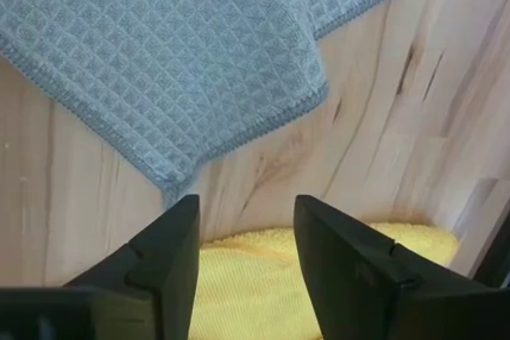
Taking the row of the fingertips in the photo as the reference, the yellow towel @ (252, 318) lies below it.
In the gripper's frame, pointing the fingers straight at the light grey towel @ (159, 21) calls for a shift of 32 millimeters left and 46 millimeters up.
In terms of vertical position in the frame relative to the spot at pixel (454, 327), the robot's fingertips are further up.
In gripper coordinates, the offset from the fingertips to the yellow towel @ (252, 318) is 16 millimeters right, 137 millimeters down and 96 millimeters forward.
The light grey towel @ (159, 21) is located 90 millimeters from the end effector's fingertips.
